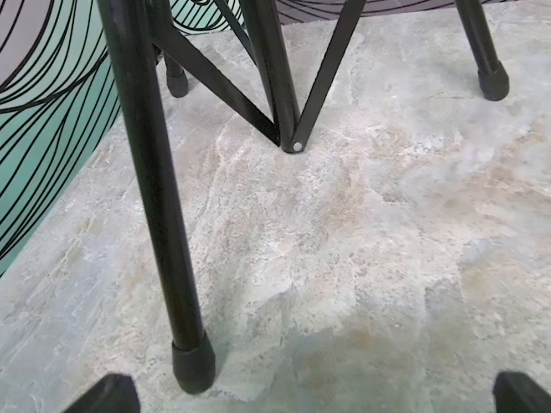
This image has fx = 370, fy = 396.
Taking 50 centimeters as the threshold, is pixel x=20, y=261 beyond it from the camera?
no
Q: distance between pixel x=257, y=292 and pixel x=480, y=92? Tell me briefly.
Straight-line distance, pixel x=257, y=292 to pixel x=480, y=92: 20.9 centimeters.
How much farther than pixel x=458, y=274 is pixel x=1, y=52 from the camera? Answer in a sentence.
With pixel x=458, y=274 set to zero depth, pixel x=1, y=52 sits at 14.0 centimeters.
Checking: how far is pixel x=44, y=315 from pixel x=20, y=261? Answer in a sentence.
The actual distance between pixel x=44, y=315 and pixel x=20, y=261 is close to 5.5 centimeters.
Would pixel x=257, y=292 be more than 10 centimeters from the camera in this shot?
yes
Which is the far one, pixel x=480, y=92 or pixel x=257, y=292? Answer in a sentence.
Comparing how far pixel x=480, y=92 and pixel x=257, y=292 are from the camera, the farther is pixel x=480, y=92.
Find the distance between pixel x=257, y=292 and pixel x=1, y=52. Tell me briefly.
Pixel x=257, y=292 and pixel x=1, y=52 are 29.2 centimeters apart.
